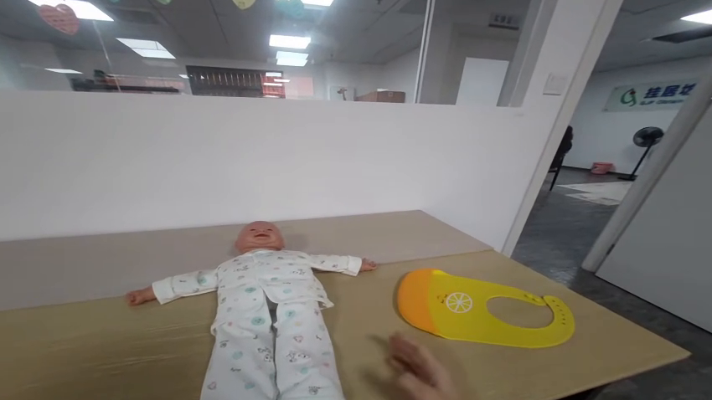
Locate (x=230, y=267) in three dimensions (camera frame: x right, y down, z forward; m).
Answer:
(-0.255, 0.184, 0.525)

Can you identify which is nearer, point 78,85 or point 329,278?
point 329,278

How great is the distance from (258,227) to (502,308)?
0.567 metres

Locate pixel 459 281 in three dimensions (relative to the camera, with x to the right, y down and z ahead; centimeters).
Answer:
(22.5, 24.0, 58.6)

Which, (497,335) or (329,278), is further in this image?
(329,278)

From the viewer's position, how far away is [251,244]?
1.968 ft

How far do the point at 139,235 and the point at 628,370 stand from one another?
966 mm

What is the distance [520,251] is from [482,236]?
1.041 meters

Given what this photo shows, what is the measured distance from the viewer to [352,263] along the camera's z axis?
0.607 metres

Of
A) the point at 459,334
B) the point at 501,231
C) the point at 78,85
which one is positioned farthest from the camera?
the point at 78,85

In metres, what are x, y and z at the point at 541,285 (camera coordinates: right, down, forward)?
(0.395, 0.246, 0.582)

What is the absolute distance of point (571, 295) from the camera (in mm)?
556

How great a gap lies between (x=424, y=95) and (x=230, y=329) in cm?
254.7

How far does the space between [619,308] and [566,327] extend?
1629 mm

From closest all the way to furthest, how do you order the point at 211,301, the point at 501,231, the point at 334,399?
the point at 334,399 → the point at 211,301 → the point at 501,231

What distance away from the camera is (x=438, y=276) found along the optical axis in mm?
599

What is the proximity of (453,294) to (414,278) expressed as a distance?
0.090 m

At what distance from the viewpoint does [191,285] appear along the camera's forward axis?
51.3cm

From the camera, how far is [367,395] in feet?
1.025

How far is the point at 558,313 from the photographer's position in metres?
0.495

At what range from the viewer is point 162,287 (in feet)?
1.627

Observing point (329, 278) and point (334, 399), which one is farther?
point (329, 278)

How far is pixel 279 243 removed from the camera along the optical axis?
25.34 inches
